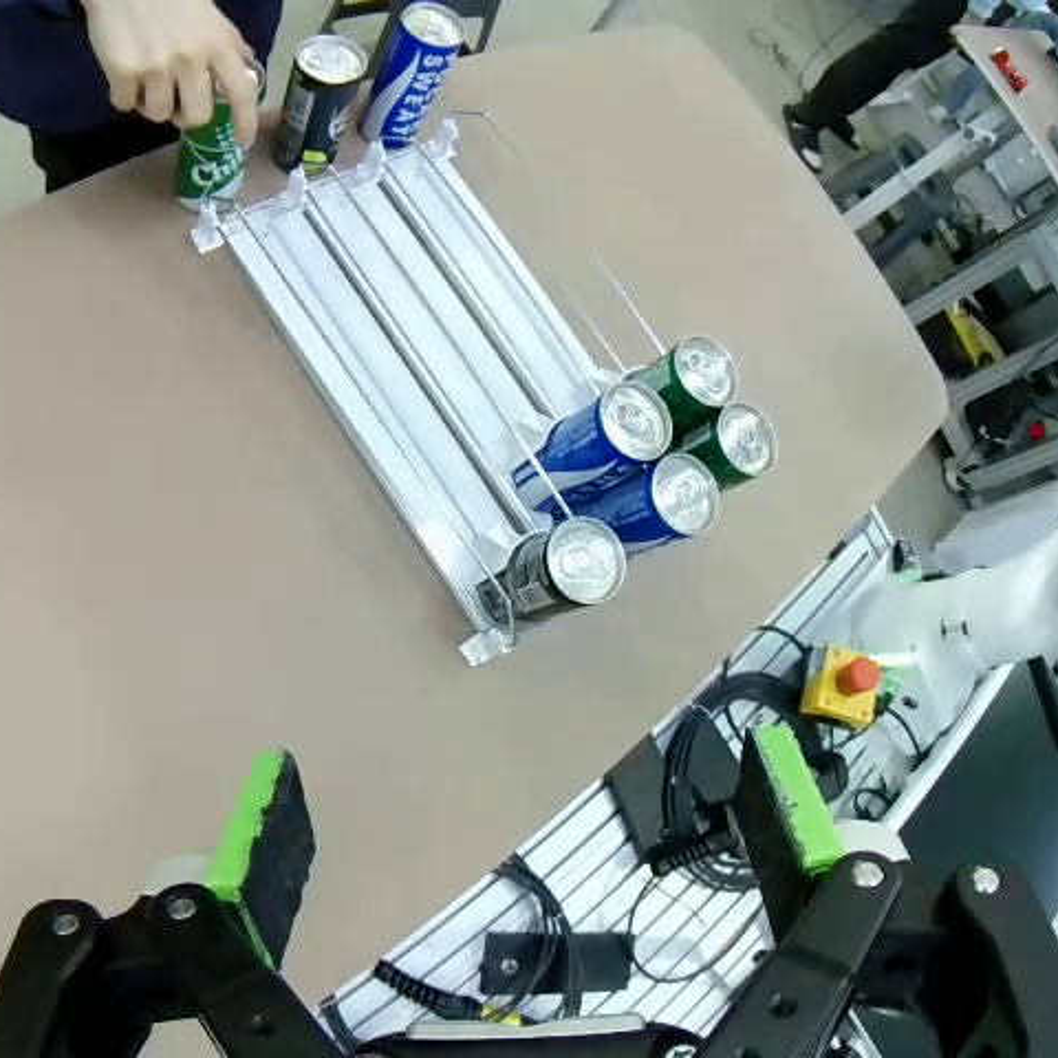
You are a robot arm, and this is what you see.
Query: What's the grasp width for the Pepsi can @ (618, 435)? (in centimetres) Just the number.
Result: 5.0
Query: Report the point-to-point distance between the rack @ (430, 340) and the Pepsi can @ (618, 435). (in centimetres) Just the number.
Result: 19.2
